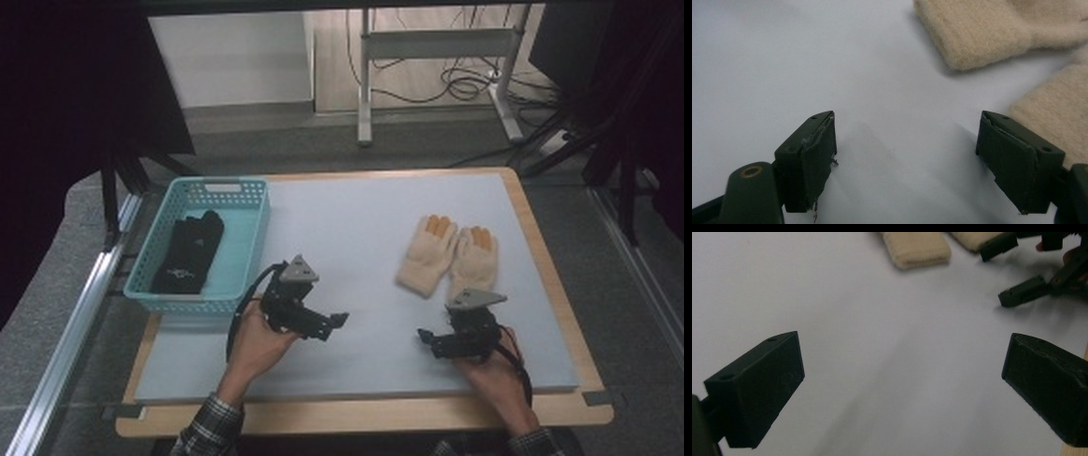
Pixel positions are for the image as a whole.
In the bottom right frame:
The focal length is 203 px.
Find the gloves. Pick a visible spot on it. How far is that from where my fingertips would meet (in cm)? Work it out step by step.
Where the fingertips would meet: at (908, 355), depth ≈ 11.2 cm
Gloves: at (916, 247), depth ≈ 22.5 cm
Ahead = object depth - fingertip depth = 22.5 - 11.2 = 11.3 cm
Right of the fingertips ≈ 2.0 cm
Down from the fingertips ≈ -11.4 cm
Total distance = sqrt(ahead^2 + right^2 + down^2) = sqrt(11.3^2 + 2.0^2 + (-11.4)^2) = 16.2 cm
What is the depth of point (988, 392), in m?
0.17
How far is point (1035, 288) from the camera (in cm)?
18.7
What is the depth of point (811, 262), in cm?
22.7
